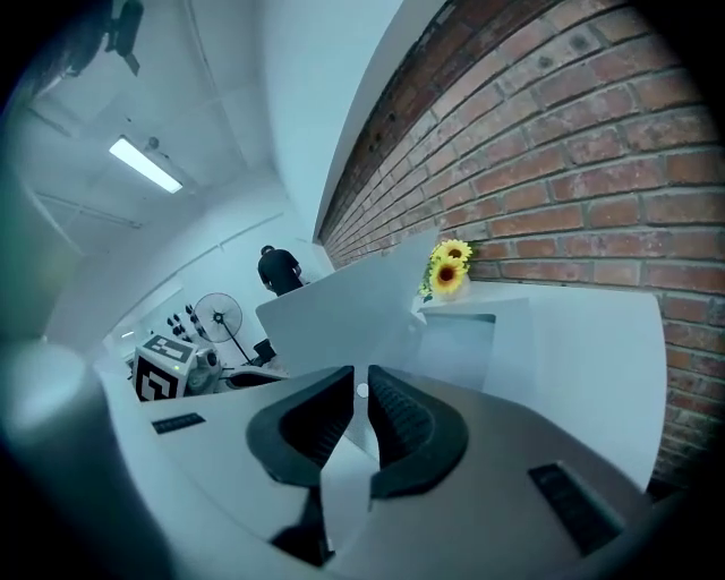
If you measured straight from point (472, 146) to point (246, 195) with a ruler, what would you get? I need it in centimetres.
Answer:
around 336 centimetres
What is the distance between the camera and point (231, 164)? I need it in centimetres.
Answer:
around 203 centimetres
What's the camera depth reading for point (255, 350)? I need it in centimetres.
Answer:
around 259 centimetres
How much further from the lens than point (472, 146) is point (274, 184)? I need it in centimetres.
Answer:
around 226 centimetres
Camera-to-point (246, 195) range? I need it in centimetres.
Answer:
around 243 centimetres
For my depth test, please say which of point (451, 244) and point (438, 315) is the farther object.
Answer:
point (451, 244)
